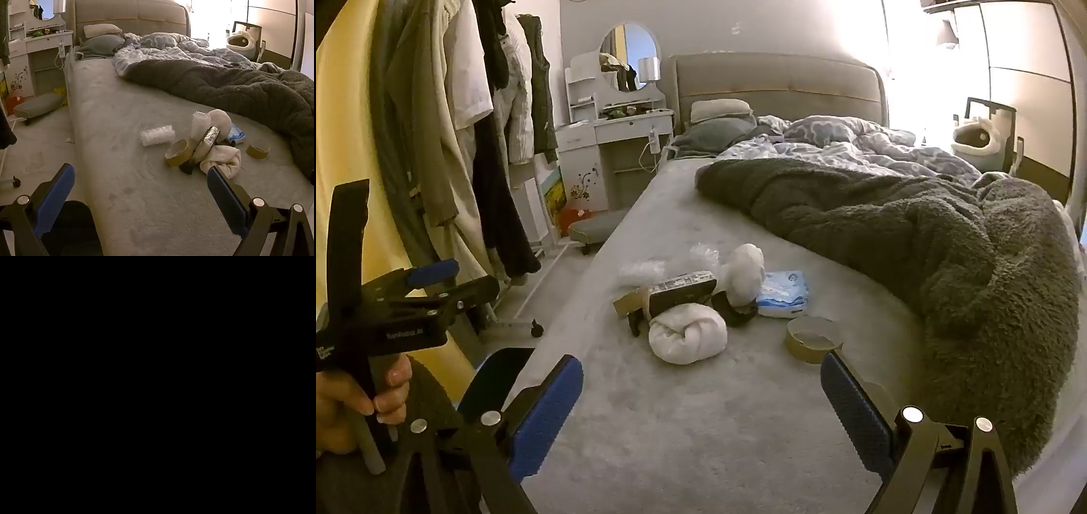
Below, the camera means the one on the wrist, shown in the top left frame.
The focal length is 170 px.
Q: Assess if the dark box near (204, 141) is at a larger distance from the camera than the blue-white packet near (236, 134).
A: no
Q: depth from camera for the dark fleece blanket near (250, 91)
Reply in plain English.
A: It's 41.1 cm away.
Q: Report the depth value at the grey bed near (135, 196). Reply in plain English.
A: I'd say 22.4 cm.
